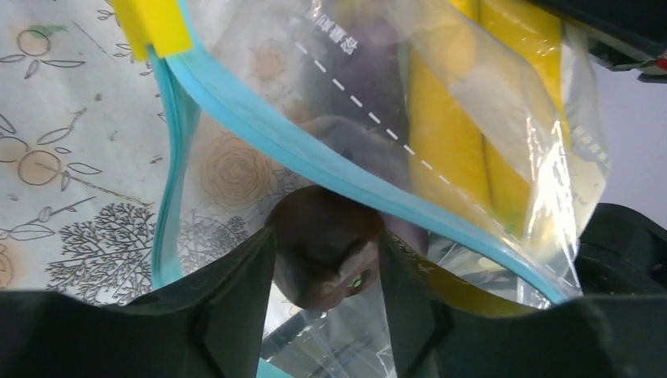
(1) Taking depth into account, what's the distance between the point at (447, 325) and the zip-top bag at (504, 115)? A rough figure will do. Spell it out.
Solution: One hundred fifteen millimetres
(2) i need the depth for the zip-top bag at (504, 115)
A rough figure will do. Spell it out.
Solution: One hundred forty-eight millimetres
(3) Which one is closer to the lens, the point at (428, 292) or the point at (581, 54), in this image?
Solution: The point at (428, 292)
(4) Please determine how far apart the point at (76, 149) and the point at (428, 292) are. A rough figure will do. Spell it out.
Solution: One hundred thirty-three millimetres
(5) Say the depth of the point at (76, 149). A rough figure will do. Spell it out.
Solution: One hundred twenty-nine millimetres
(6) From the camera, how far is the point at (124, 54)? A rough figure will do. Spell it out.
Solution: One hundred thirty-two millimetres
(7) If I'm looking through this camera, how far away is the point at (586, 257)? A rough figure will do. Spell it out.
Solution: Two hundred fifty-six millimetres
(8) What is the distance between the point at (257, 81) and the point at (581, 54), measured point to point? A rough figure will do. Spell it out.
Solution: One hundred fifty-one millimetres
